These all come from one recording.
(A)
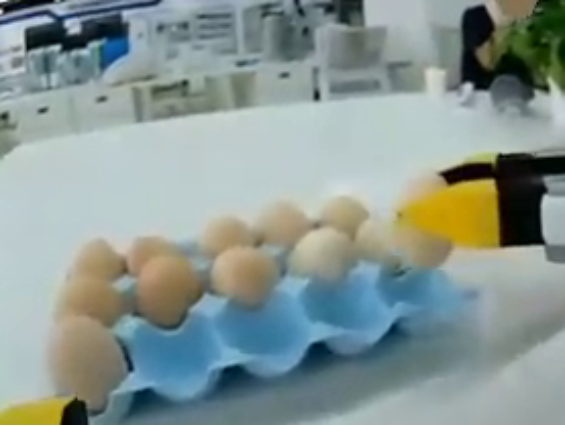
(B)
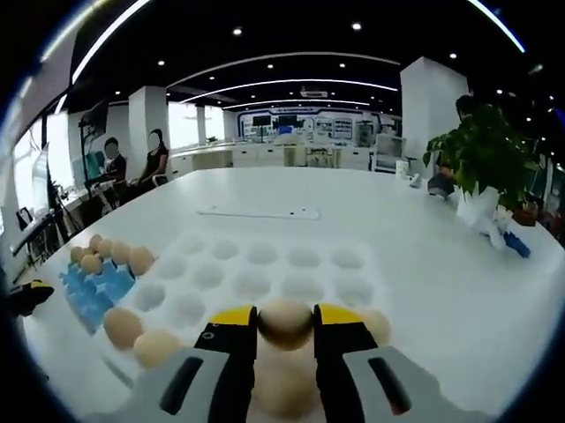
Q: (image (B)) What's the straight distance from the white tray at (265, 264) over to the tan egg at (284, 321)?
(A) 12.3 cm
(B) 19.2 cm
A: A
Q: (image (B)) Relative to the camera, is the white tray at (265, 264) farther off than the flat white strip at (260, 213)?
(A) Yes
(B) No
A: B
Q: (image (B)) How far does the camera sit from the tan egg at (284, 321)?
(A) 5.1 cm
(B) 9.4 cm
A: B
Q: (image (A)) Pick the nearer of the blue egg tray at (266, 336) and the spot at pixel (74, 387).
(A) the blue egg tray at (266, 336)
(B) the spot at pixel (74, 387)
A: B
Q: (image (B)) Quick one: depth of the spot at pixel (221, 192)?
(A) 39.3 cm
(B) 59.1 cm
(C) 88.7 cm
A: B
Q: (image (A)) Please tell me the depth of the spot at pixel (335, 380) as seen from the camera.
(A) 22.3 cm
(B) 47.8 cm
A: A
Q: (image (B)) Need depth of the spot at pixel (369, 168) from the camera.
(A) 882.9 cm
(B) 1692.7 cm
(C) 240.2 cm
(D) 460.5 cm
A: C
